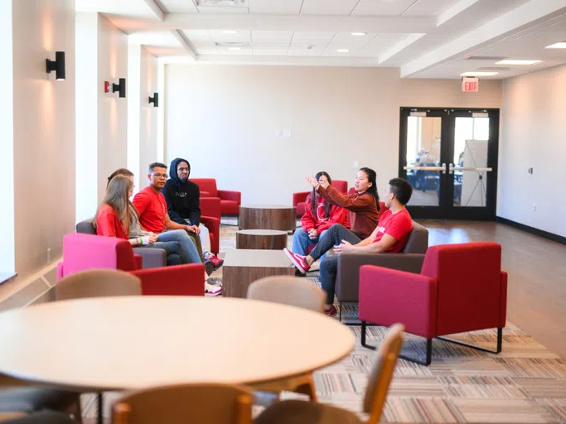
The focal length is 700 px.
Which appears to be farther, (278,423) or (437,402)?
(437,402)

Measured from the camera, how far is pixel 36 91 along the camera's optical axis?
6.50 meters

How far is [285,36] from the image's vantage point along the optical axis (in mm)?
12274

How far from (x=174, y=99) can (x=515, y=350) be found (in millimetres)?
11202

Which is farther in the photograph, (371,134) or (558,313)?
(371,134)

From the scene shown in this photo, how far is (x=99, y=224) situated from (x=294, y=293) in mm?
2804

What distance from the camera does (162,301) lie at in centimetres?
351

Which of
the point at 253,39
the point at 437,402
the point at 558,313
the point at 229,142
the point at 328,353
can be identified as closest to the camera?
the point at 328,353

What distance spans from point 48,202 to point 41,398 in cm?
432

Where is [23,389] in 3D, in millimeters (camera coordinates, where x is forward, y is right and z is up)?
(3014, -1116, -765)

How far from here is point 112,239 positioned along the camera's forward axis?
511 centimetres

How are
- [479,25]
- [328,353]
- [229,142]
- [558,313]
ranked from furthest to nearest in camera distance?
[229,142], [479,25], [558,313], [328,353]

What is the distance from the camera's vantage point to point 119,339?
9.13 ft

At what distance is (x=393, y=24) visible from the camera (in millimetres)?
10104

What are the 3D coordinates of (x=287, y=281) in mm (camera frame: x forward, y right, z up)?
(3680, 26, -368)

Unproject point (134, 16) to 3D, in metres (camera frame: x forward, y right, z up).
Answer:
(9.34, -1.98, 2.61)

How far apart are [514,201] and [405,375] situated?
10832 millimetres

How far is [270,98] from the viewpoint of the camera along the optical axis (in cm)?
1543

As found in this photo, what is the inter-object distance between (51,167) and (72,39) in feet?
5.27

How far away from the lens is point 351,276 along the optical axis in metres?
6.04

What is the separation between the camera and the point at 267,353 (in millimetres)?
2637

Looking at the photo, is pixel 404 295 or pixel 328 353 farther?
pixel 404 295

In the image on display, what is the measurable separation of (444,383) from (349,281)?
1517 millimetres
